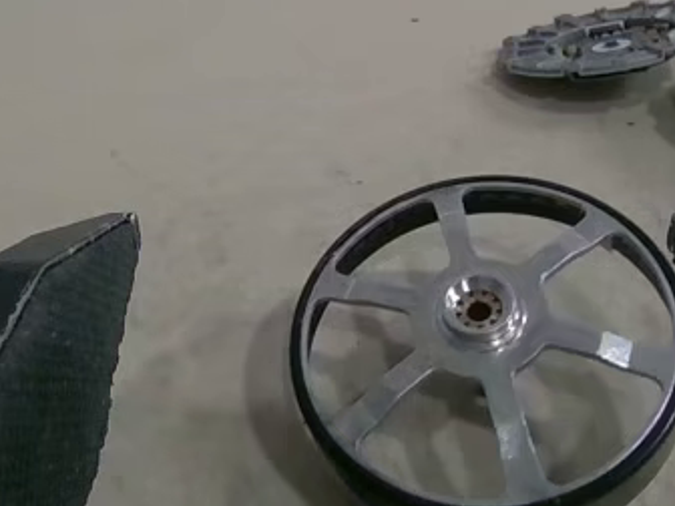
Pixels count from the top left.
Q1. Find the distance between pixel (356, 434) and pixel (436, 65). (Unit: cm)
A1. 22 cm.

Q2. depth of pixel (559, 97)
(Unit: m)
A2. 0.31 m.

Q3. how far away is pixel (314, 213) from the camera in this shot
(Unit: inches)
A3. 10 in.

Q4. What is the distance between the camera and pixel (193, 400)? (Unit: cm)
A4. 19 cm.

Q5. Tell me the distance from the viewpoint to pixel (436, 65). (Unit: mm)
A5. 344 mm.

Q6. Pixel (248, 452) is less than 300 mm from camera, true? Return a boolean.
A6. True

